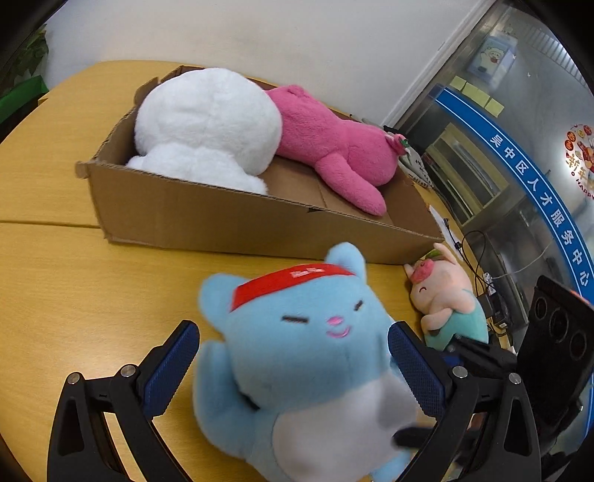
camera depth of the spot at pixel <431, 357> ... 7.1 centimeters.
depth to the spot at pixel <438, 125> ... 79.4 centimeters.
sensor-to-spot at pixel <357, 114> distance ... 89.0 centimeters.
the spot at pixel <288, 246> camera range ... 22.1 centimeters.
